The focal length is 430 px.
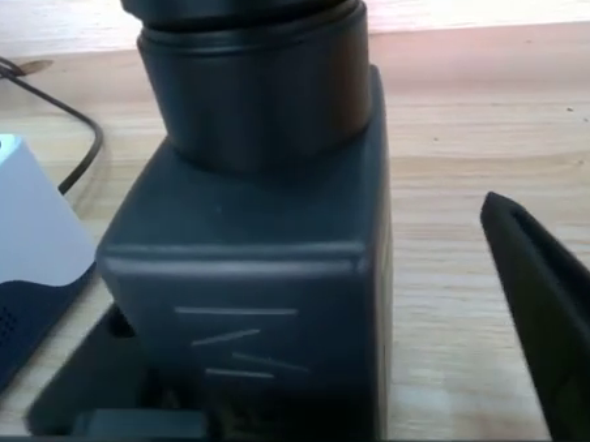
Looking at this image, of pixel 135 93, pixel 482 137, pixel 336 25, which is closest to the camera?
pixel 336 25

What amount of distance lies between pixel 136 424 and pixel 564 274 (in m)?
0.086

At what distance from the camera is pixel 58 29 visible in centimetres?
46.1

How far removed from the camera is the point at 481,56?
1.024ft

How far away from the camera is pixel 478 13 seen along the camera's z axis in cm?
35.5

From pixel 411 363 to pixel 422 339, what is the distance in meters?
0.010

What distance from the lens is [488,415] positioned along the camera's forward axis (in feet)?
0.399

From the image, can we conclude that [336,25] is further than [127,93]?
No

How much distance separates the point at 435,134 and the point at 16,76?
41.9cm

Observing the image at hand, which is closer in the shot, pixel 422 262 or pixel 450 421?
pixel 450 421

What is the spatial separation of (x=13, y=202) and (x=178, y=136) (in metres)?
0.120

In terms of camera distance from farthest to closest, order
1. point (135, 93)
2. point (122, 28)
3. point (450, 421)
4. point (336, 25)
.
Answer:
1. point (122, 28)
2. point (135, 93)
3. point (450, 421)
4. point (336, 25)

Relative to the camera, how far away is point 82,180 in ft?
0.886

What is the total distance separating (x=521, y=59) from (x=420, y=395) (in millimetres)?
272

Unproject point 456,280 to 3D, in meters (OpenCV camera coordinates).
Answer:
(0.063, 0.023, 0.161)

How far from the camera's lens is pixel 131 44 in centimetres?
45.0

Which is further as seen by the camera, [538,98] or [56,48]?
[56,48]

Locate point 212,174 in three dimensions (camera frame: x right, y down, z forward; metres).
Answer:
(-0.012, -0.007, 0.062)

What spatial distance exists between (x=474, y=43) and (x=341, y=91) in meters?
0.330

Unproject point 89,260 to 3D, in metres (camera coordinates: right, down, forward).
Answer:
(-0.088, 0.017, 0.188)

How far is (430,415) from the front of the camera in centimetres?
12.5

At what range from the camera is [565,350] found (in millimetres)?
76

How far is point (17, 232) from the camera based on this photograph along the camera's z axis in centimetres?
15.5
